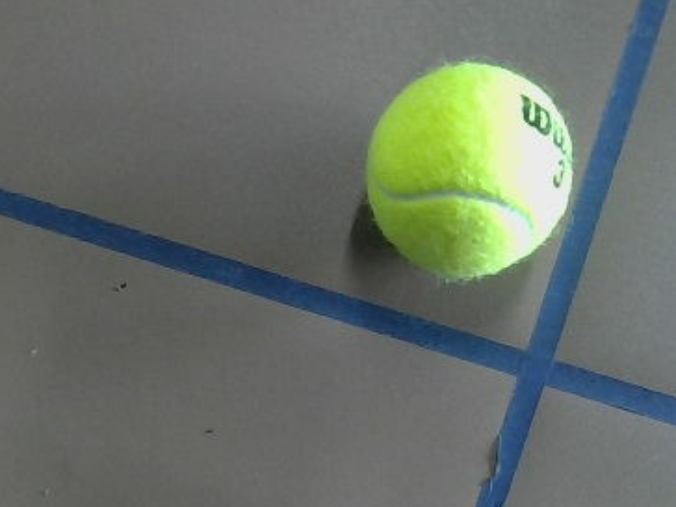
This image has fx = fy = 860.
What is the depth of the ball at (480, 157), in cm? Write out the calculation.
Physical size ≈ 6.6 cm
Opposite edges: (393, 245), (544, 94)
Apparent size = √((544 − 393)² + (245 − 94)²) = 214 px
Distance = focal length × physical size / apparent size = 860 × 6.6 / 214 = 26.5 cm
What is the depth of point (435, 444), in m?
0.324
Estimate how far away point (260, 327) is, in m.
0.328
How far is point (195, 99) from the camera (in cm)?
33.0
